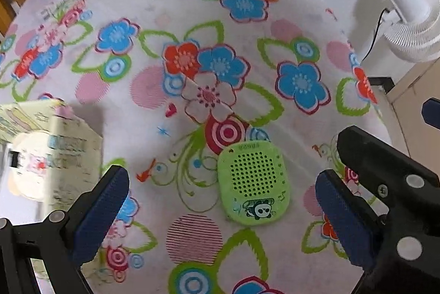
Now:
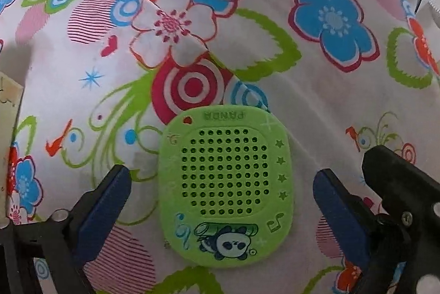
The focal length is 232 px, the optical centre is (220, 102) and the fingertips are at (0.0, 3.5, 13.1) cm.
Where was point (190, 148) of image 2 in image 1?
[235, 164]
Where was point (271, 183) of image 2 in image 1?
[276, 177]
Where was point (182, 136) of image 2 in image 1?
[229, 159]
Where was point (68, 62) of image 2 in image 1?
[140, 120]
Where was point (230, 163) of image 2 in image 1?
[255, 169]
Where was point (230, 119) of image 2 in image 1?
[252, 148]
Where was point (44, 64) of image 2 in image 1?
[118, 121]
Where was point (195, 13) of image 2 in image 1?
[221, 87]
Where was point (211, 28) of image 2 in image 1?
[232, 98]
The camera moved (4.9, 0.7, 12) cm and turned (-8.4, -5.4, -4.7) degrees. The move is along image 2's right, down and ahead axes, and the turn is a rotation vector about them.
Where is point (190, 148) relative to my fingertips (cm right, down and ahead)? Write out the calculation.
Same point in image 1: (235, 164)
Lens distortion: small
With the camera's turn undone = (235, 164) rotated by (8.4, 5.4, 4.7) degrees = (253, 131)
Shift in x = 253 - 190 = 63 px
Pixels from centre = 253 - 220 = 33 px
Depth = (focal length × move right - pixels from centre × move ahead) / shift = (232 × 4.9 - 33 × 12) / 63 = (1136.8 - 396) / 63 = 740.8 / 63 = 11.8 cm
Right of the camera = (x - centre x) × depth / focal length = (190 - 220) × 11.8 / 232 = -1.5 cm
Down from the camera = (y - centre y) × depth / focal length = (148 - 102) × 11.8 / 232 = 2.3 cm
From the fingertips = (right, down, depth) - fingertips = (-1.5, 2.3, 11.8) - (0.0, 3.5, 13.1) = (-1.5, -1.2, -1.3) cm
Would closing now pinch that exact spot? maybe
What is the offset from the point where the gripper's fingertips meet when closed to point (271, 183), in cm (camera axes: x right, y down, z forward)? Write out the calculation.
Same point in image 1: (276, 177)
Lens distortion: too large to triangulate
Estimated depth ≈ 11.5 cm
Right of the camera ≈ 2.7 cm
Down from the camera ≈ 4.3 cm
From the fingertips = (right, down, depth) - fingertips = (2.7, 4.3, 11.5) - (0.0, 3.5, 13.1) = (2.7, 0.8, -1.6) cm
Would closing now pinch that exact spot? maybe
